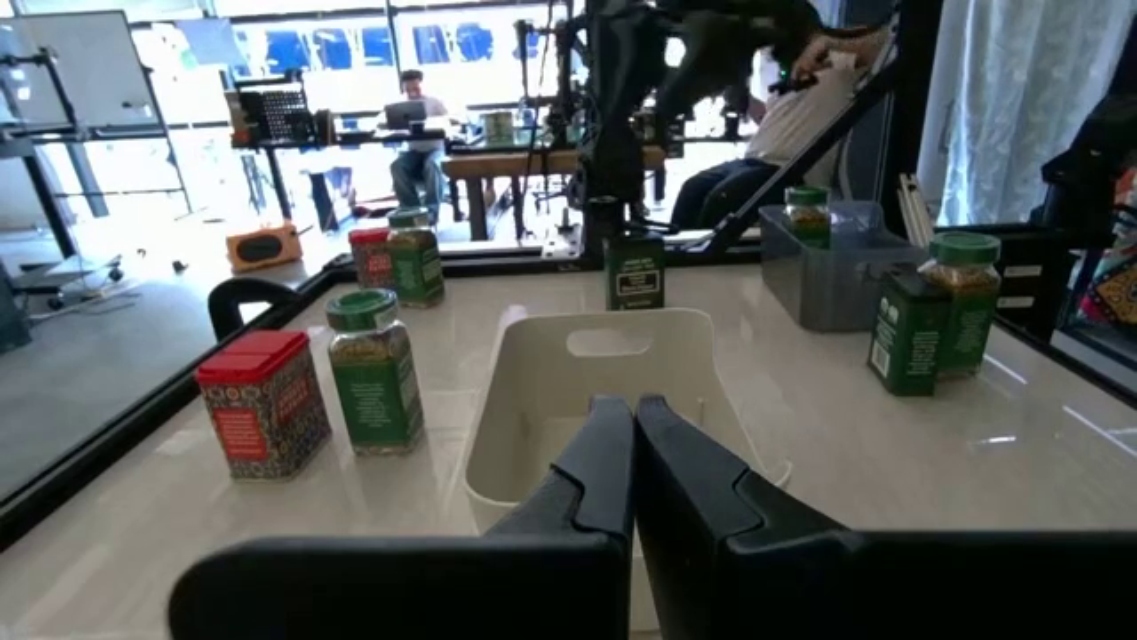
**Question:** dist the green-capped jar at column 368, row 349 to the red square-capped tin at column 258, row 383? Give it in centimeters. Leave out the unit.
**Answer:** 7.1

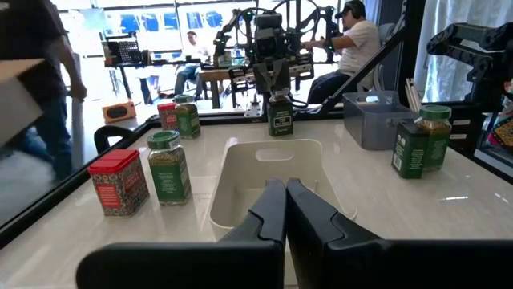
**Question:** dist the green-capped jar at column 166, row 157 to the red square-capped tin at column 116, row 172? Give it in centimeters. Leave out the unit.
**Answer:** 7.1

